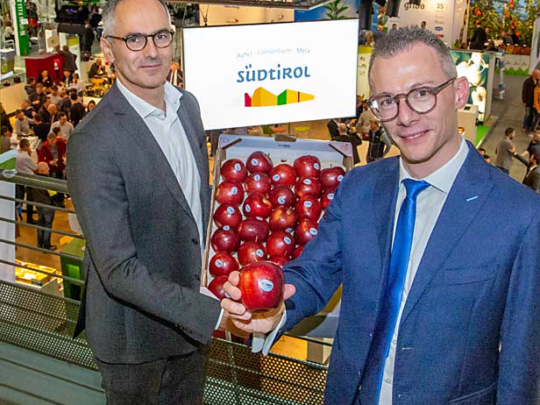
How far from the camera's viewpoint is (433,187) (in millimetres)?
1669

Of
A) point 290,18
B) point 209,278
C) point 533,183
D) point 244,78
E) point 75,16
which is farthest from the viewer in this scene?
point 75,16

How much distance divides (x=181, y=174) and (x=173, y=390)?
0.67 m

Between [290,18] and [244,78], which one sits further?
[290,18]

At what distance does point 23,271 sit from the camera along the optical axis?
706 cm

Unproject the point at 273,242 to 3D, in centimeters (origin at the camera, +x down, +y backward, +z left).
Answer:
(15, -291, -1)

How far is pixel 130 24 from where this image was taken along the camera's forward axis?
1.96m

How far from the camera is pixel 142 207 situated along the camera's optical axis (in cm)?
200

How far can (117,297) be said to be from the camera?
1.99 m

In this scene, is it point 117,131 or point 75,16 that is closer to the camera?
point 117,131

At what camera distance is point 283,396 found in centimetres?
302

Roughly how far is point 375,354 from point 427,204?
364mm

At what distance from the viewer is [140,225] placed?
202cm

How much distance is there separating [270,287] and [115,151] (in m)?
0.56

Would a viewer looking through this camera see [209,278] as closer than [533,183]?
Yes

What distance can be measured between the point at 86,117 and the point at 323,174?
4.59 ft

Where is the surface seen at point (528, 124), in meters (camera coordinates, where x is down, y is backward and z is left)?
(-1.59, -15.13, -5.22)

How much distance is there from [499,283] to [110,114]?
1068mm

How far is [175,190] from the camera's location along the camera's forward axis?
204 cm

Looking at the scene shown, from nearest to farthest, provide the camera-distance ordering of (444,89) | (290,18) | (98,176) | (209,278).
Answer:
(444,89) < (98,176) < (209,278) < (290,18)

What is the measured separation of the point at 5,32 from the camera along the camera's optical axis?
74.2 feet

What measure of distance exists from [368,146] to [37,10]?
15574 mm

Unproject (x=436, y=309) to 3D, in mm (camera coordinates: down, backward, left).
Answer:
(226, -1595, -352)
